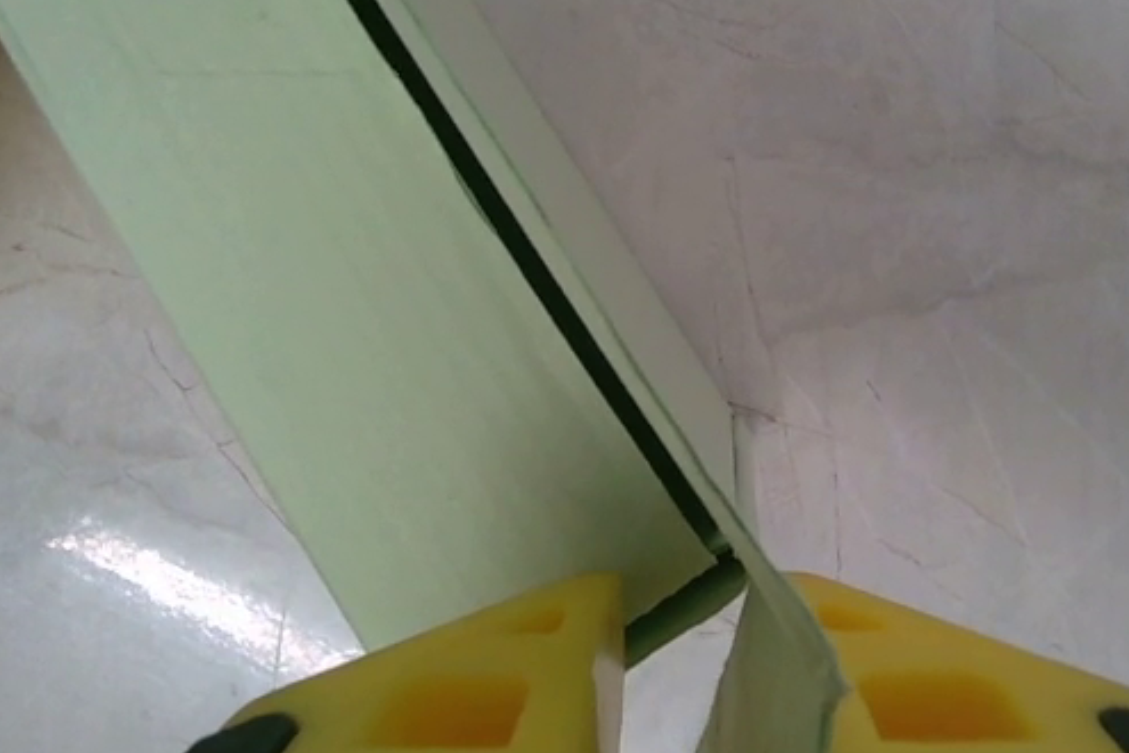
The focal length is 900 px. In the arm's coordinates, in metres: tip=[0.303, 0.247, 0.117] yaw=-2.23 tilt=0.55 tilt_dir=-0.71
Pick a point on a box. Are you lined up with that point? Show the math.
Box: at (254, 233)
Where the gripper would land: (690, 619)
Error right in the image ≈ -0.047 m
Error up in the image ≈ 0.042 m
Image right, in the arm's axes = (cos(yaw), sin(yaw)) = (cos(-2.23), sin(-2.23)) = (-0.612, -0.790)
Image up, in the arm's axes = (-sin(yaw), cos(yaw)) = (0.790, -0.612)
Move = error right × image right + error up × image up = -0.047 × (-0.612, -0.790) + 0.042 × (0.790, -0.612) = (0.062, 0.011) m
Goal = tip + move = (0.303, 0.247) + (0.062, 0.011) = (0.365, 0.258) m
Length of the move = √(0.062² + 0.011²) = 0.063 m
Lined up (within 0.02 m)? 0.063 ≥ 0.02, so no
